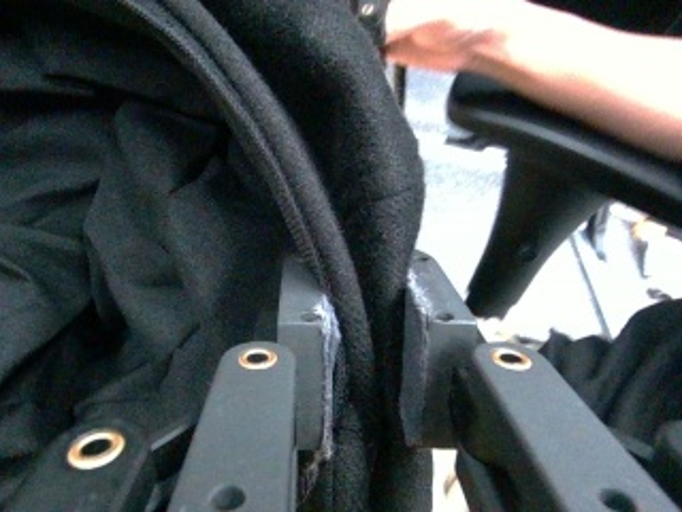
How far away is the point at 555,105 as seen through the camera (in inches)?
14.00

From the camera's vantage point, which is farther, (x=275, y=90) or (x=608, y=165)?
(x=608, y=165)

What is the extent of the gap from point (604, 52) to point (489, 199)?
98.7cm

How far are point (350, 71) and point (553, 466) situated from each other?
0.218 feet

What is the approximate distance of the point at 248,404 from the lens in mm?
59

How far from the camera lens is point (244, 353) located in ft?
0.229

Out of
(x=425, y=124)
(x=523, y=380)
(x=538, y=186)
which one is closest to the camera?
(x=523, y=380)

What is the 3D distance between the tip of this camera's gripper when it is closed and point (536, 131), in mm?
286

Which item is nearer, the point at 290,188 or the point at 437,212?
the point at 290,188

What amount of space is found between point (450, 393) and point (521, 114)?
12.57 inches

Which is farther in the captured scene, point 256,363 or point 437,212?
point 437,212

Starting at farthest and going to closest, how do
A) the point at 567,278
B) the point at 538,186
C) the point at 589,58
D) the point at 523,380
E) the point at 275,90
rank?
the point at 567,278
the point at 538,186
the point at 589,58
the point at 275,90
the point at 523,380

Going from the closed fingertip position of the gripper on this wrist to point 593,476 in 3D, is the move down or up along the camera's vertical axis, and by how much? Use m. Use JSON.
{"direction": "down", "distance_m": 0.017}

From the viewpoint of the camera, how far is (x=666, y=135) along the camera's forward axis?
0.358 metres

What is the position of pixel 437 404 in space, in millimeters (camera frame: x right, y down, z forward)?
(16, 25, 79)

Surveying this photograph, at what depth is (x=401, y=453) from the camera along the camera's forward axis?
0.309 ft

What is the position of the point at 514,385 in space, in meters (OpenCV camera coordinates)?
(0.024, 0.018, 0.064)

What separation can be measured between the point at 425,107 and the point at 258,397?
1.513 metres

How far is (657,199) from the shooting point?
35.8cm

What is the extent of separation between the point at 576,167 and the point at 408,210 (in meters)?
0.319

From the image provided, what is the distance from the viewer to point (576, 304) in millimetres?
1110

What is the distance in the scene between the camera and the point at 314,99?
0.085m

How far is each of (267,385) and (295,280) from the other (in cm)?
3.1

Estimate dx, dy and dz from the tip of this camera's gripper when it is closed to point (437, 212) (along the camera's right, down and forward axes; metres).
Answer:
(0.247, -0.120, 1.109)

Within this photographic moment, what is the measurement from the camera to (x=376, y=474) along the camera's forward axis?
95 mm

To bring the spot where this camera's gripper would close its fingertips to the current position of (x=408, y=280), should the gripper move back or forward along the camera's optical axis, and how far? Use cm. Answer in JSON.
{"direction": "back", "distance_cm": 2.3}

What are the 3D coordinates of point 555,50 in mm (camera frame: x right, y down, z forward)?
(154, -148, 340)
